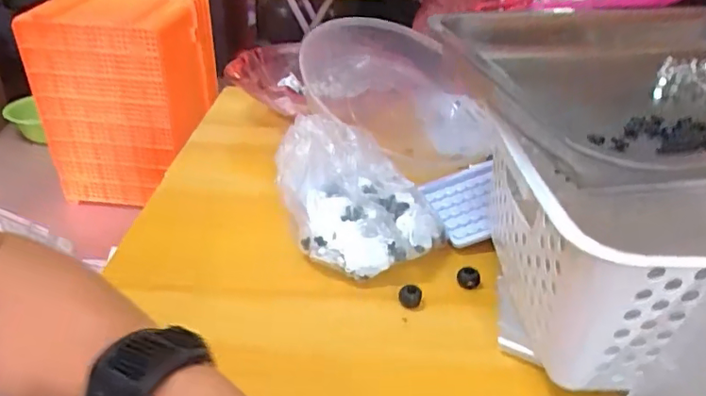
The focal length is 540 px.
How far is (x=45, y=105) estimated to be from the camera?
133.9cm

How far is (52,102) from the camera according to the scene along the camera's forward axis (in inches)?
51.71

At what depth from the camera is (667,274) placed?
25.3 cm

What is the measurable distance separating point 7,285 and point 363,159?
29.7 cm

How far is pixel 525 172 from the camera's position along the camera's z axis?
0.305 metres

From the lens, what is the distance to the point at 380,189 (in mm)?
451

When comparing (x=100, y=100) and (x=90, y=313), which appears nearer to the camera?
(x=90, y=313)

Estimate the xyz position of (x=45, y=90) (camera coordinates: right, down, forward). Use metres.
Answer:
(-0.742, -0.259, 1.303)

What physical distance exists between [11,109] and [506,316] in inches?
74.44

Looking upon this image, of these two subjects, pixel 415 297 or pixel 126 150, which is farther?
pixel 126 150

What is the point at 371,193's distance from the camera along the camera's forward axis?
0.452 meters

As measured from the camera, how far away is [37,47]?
1223 mm

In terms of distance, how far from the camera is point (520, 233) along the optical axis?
339 millimetres

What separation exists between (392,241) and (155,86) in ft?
3.454

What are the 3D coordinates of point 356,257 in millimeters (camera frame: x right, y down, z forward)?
(3, 46, 412)

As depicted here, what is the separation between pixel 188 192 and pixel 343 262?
21.5cm

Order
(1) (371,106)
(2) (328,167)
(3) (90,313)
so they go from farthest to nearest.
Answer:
(1) (371,106) > (2) (328,167) > (3) (90,313)

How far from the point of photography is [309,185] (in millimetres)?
445

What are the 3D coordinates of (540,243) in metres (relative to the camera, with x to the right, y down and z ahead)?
(0.108, 0.026, 0.311)

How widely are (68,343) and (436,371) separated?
0.222 meters

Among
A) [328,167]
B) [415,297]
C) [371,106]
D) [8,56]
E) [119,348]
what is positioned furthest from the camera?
[8,56]

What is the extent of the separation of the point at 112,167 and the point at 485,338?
1.295 meters

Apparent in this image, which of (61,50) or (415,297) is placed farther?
(61,50)
